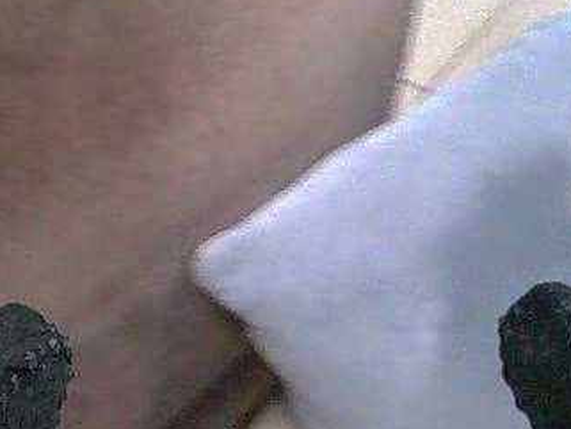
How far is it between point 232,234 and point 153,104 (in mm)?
62

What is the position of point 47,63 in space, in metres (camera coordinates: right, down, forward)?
(-0.097, -0.061, 0.296)

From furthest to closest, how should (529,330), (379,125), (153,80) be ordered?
1. (379,125)
2. (153,80)
3. (529,330)

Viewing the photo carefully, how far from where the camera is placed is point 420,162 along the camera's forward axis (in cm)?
33.2

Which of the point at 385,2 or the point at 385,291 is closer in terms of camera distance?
the point at 385,291

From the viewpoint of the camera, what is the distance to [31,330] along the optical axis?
0.292 ft

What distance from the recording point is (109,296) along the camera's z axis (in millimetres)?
282

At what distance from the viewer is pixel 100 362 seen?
11.73 inches

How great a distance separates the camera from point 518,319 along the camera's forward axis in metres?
0.101

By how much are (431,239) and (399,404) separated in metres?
0.079

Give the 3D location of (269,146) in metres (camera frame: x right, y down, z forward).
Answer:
(-0.008, -0.029, 0.321)

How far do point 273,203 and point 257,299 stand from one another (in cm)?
4.3

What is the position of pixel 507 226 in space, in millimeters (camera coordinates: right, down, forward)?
(99, 6, 334)

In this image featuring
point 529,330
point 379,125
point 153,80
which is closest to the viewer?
point 529,330

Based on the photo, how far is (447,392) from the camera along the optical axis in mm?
338

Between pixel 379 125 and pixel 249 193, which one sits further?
pixel 379 125

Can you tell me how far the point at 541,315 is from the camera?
0.312 feet

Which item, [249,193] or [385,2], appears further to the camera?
[385,2]

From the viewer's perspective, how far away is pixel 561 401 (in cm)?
8.8

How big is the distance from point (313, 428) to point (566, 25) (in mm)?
238

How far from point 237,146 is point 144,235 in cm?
5.7

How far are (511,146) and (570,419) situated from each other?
272mm

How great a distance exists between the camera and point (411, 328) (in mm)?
322
